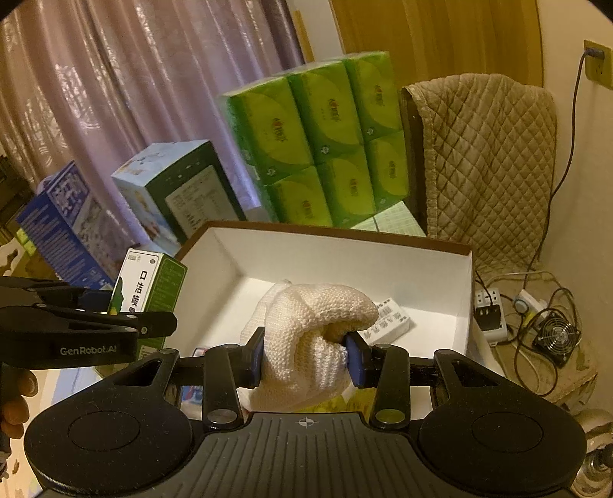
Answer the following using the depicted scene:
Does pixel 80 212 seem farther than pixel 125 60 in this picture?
No

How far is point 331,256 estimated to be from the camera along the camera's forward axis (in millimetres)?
327

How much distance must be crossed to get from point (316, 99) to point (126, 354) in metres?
0.35

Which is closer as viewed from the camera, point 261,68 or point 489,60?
point 489,60

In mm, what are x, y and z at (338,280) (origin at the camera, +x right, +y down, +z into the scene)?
(40, 19, 356)

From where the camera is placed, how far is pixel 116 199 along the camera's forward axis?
53.57 inches

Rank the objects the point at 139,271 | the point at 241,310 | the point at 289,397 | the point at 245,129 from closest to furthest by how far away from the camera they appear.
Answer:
the point at 289,397, the point at 139,271, the point at 245,129, the point at 241,310

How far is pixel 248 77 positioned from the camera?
106.4 centimetres

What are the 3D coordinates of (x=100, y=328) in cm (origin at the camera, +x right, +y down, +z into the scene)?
(-11.4, 3.5, 12.6)

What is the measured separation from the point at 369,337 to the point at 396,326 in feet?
0.11

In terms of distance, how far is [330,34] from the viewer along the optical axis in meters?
0.42

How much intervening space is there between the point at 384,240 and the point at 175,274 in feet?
0.64

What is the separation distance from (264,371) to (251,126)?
1.000ft

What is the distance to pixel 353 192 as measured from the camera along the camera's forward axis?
43.7 centimetres

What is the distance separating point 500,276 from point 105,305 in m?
0.85

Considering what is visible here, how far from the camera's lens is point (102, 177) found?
4.119 feet

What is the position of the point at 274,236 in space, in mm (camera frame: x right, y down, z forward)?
(-39, -34, 345)

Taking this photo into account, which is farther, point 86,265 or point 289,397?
point 86,265

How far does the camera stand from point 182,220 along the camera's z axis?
0.40 metres

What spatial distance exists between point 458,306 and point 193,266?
1.119 feet

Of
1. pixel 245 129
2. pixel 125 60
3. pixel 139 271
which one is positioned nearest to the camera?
pixel 139 271

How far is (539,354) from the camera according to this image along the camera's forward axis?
0.49 meters

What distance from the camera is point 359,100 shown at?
13.82 inches
